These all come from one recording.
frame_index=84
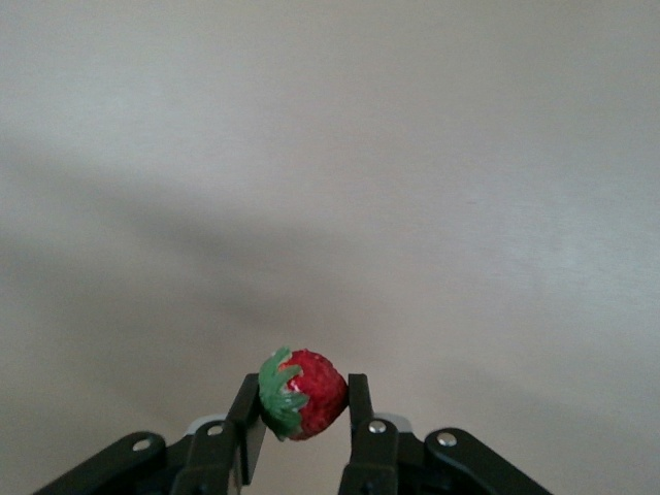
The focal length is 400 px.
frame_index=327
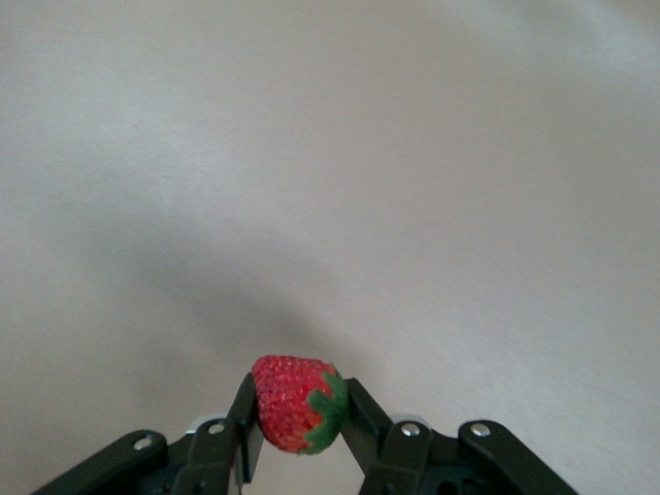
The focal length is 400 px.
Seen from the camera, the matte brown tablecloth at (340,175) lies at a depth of 10 in.
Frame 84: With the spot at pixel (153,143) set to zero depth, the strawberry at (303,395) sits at -8 in.
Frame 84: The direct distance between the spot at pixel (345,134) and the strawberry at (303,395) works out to 9 in.
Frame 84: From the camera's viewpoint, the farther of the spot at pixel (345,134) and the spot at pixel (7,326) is the spot at pixel (7,326).
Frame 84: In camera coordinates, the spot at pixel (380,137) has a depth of 12 in.
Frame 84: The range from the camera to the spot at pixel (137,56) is 13 in.
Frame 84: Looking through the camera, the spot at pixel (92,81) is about 13 in away.
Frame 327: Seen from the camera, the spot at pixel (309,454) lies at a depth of 5 in.
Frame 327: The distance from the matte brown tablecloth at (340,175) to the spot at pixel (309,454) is 6 in.
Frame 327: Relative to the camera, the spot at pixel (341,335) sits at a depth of 9 in.
